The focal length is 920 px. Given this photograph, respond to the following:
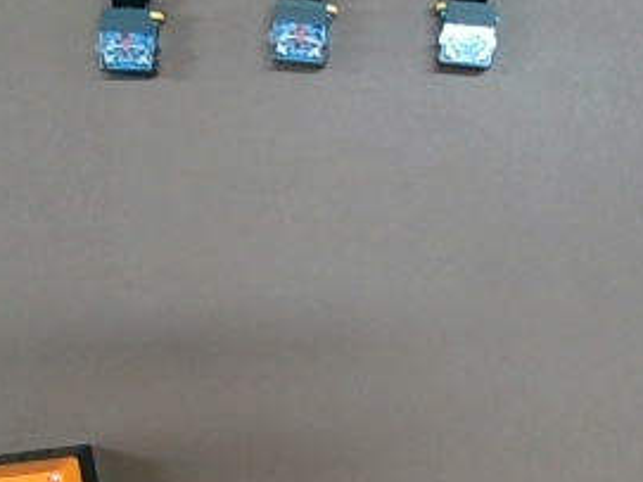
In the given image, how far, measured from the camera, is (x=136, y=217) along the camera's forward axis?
2.098 ft

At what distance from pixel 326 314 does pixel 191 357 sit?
0.326ft

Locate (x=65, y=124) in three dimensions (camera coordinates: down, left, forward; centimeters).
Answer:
(-7.7, 17.2, 63.9)

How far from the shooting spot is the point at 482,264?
0.62 meters

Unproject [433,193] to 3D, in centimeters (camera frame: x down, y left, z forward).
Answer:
(-3.1, -7.6, 62.3)

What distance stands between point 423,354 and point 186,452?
182 millimetres

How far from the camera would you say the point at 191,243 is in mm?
638

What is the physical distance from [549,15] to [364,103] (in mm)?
134

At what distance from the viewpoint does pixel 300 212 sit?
0.63m

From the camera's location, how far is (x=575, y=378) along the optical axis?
62.5 cm

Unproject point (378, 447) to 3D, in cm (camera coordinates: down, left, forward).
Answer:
(14.6, -4.1, 63.9)

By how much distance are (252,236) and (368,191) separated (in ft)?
0.28

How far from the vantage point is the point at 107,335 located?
2.121 feet

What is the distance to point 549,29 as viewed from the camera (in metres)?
0.61

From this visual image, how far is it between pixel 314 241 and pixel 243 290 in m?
0.06

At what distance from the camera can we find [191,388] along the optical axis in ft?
2.12

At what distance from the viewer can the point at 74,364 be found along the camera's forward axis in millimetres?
650

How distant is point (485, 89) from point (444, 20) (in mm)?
57
